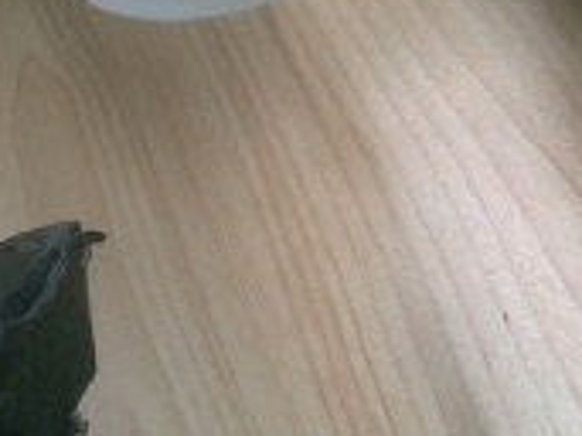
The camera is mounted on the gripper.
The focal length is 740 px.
From the viewpoint of this photo, the spot at <478, 45> is 21.1 centimetres away.
Along the camera's viewing axis, the spot at <127, 93> is 22.5 centimetres out.
Depth comparison of the spot at <127, 59> and the spot at <556, 240>: the farther is the spot at <127, 59>.
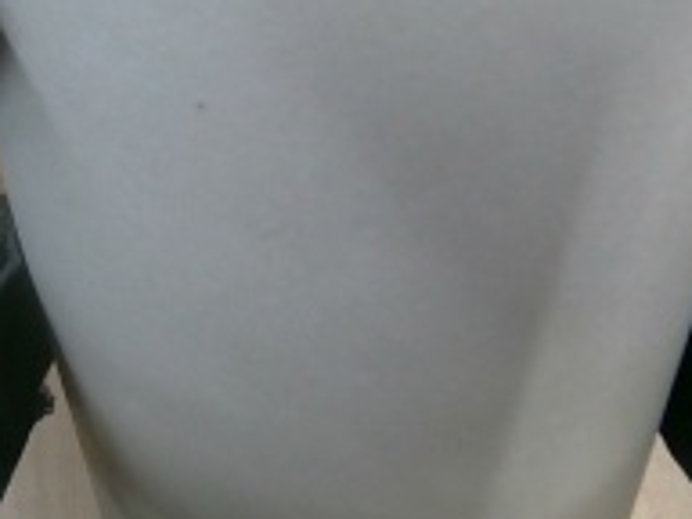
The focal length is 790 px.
From the viewpoint of this photo, the spot at <556, 77> is 4.8 centimetres away.
Along the camera's viewing axis, the spot at <113, 257> is 5.8 centimetres out.
Depth comparison of the spot at <293, 304> and the spot at <625, 459>: the farther is the spot at <625, 459>.
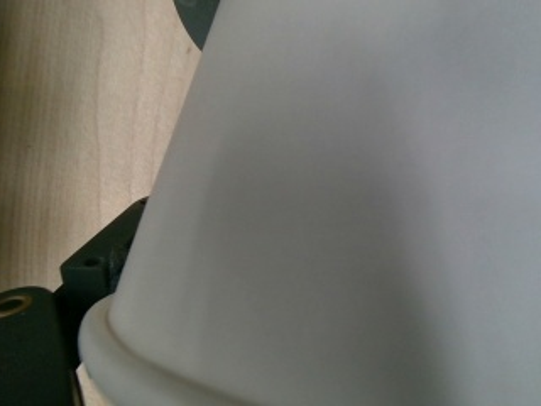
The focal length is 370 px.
From the viewpoint of this photo, the spot at <102, 68> is 14.5 centimetres away.
Along the camera's viewing axis, the spot at <56, 212> is 14.4 centimetres out.
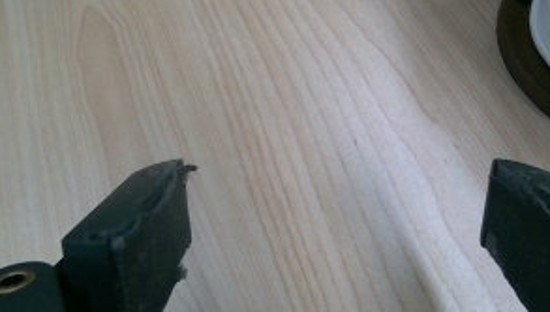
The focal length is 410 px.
From the viewpoint of this photo, the spot at <413, 149> is 16.3 centimetres away.
Along the camera's viewing axis, the spot at <139, 198> is 8.1 centimetres out.
